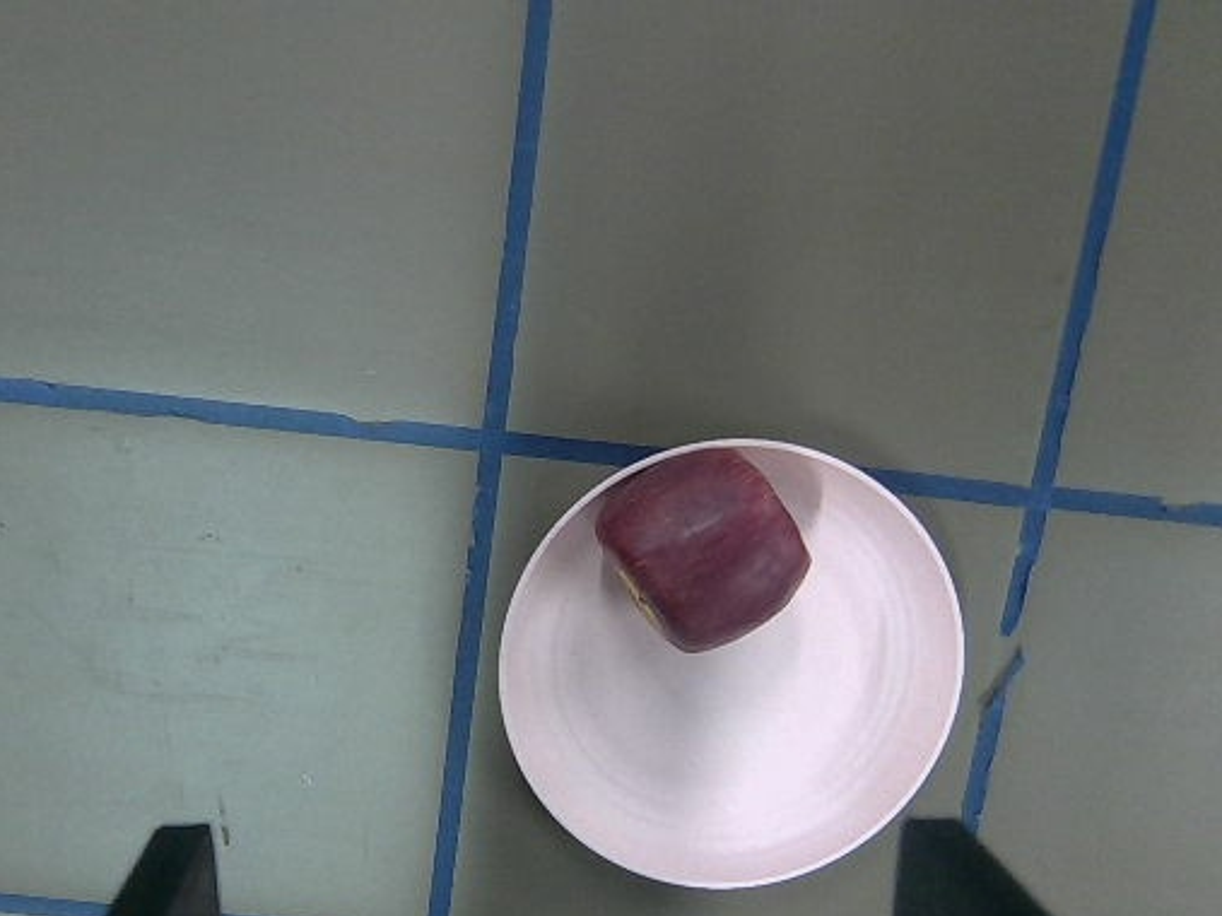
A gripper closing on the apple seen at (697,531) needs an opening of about 0.064 m.
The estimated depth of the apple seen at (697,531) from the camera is 0.417 m.
